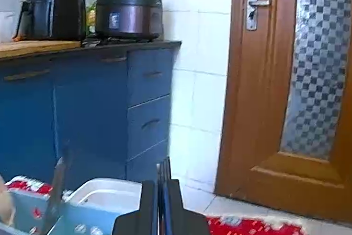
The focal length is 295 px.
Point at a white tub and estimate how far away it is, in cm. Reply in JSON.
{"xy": [103, 190], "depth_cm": 42.7}
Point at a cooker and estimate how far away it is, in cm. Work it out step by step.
Pixel: (127, 15)
Endpoints: (94, 17), (162, 17)
Apparent size = 162 - 94 = 68 px
Real size ≈ 31.0 cm
Depth = focal length · real size / apparent size = 295 · 31.0 / 68 = 134.5 cm
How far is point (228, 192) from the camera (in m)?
1.50
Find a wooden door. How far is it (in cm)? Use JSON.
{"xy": [319, 30], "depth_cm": 109.7}
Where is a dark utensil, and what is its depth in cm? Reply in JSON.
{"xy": [58, 189], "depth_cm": 27.0}
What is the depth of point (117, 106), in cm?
115.7
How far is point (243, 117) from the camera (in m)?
1.36
